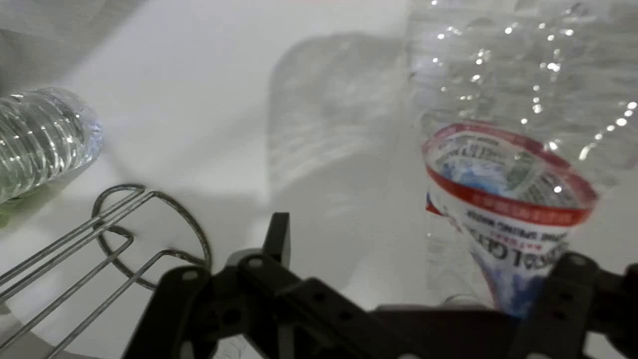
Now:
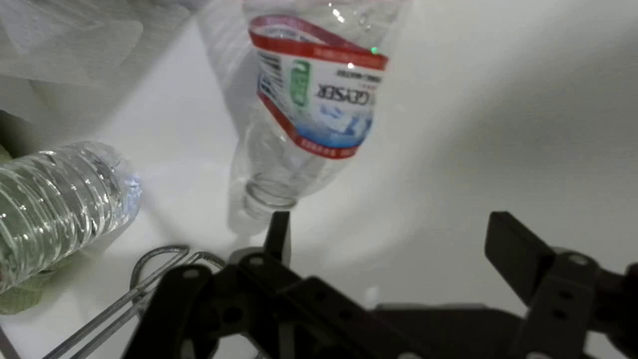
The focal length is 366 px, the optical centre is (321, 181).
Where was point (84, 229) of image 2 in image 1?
[53, 165]
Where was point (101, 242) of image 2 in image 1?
[67, 176]
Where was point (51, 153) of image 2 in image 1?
[17, 96]
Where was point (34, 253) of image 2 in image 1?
[12, 182]
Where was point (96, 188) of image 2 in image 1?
[63, 129]
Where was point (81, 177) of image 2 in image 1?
[49, 118]
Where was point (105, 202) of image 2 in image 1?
[71, 142]
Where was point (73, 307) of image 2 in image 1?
[38, 232]
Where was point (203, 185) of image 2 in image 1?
[157, 135]
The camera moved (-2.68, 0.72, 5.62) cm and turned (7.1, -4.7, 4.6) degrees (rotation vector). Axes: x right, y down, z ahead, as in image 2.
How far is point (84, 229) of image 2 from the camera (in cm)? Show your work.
In image 1: (53, 165)
Lens distortion: small
Corrected for the turn = (53, 165) rotated by (-7.1, 4.7, -4.6) degrees = (97, 229)
Parallax in x = 97 - 84 = 13 px
Pixels from centre = 97 - 321 = -224 px
Depth = (focal length * move right - pixels from centre * move ahead) / parallax = (366 * (-2.68) - (-224) * 5.62) / 13 = (-980.88 - (-1258.88)) / 13 = 278 / 13 = 21.4 cm
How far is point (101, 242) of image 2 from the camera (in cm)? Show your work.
In image 1: (67, 176)
Lens distortion: small
Corrected for the turn = (67, 176) rotated by (-7.1, 4.7, -4.6) degrees = (109, 239)
Parallax in x = 109 - 101 = 8 px, too small to triangulate
Estimated depth ~ 29.7 cm
